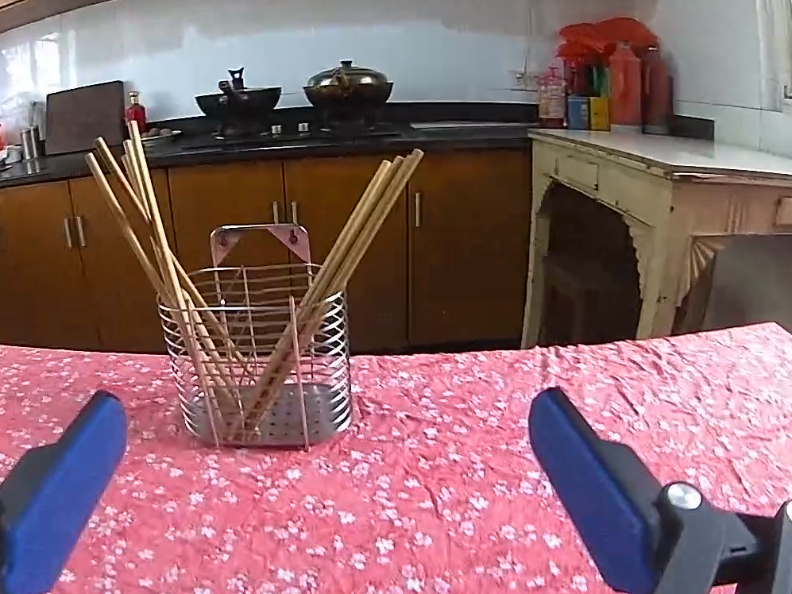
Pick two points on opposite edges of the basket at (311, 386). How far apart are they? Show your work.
True size: about 14.8 cm
Edges: (166, 342), (347, 331)
Size in pixels = sqrt((347 - 166)^2 + (342 - 331)^2) = 181 px
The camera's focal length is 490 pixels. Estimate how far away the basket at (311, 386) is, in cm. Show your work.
Distance = focal length * true size / size in pixels = 490 * 14.8 / 181 = 40.1 cm
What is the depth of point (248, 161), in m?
1.47
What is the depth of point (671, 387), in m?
0.41
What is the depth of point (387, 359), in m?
0.50
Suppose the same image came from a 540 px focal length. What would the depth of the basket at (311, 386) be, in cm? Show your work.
Distance = focal length * true size / size in pixels = 540 * 14.8 / 181 = 44.2 cm
